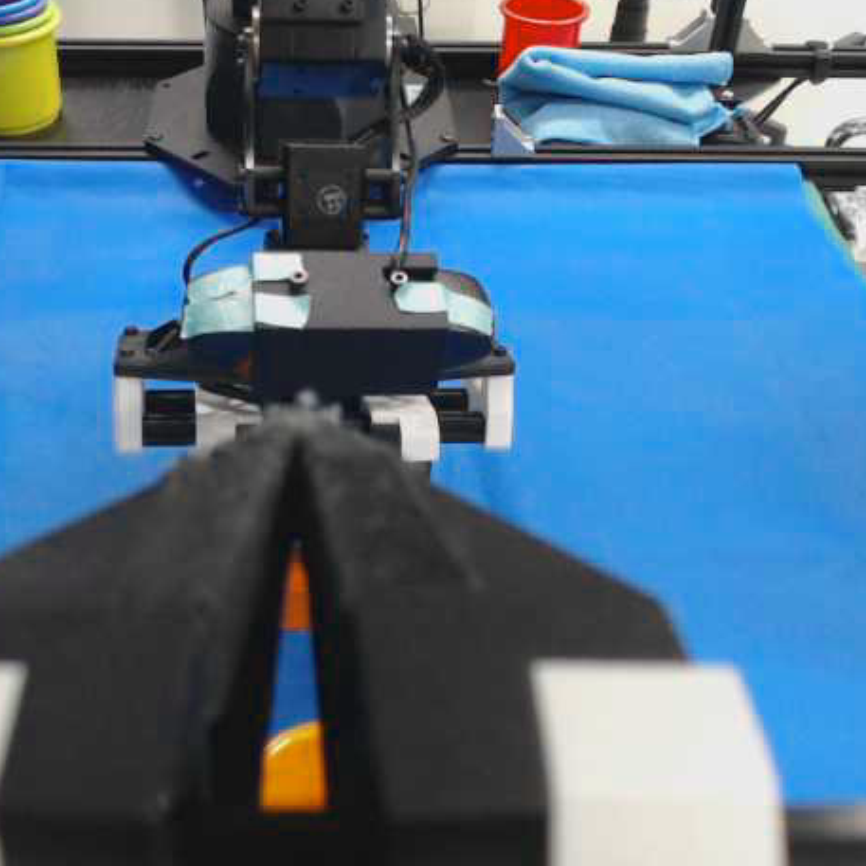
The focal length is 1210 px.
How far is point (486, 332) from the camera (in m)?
0.412
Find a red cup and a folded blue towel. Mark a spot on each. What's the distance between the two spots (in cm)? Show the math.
Red cup: pixel (544, 27), depth ≈ 88.6 cm
Folded blue towel: pixel (616, 91), depth ≈ 82.6 cm
Difference across the image ≈ 7.3 cm
Depth difference = 88.6 - 82.6 = 6.0 cm
Total distance = √(difference across the image² + depth difference²) = √(7.3² + 6.0²) = 9.4 cm
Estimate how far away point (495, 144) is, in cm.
83.4
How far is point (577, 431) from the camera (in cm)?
58.0
